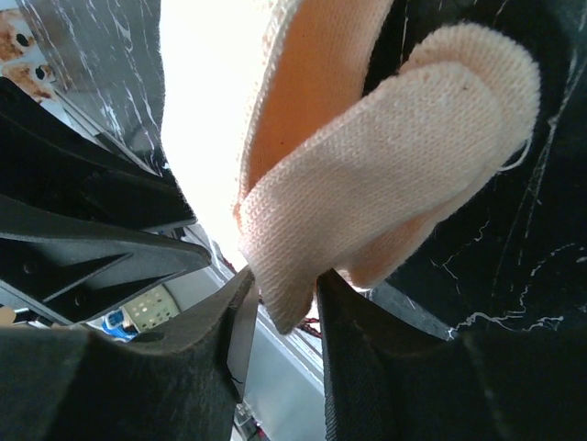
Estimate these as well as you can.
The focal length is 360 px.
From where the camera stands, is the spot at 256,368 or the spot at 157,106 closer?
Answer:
the spot at 157,106
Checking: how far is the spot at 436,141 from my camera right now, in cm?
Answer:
7.2 centimeters
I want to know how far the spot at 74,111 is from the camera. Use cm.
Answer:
53.3 centimeters
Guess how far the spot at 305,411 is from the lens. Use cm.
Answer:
33.4 centimeters
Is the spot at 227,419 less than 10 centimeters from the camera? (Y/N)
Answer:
Y
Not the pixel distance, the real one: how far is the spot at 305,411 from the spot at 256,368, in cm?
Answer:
10.0 centimeters
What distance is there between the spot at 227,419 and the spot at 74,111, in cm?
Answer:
59.4 centimeters
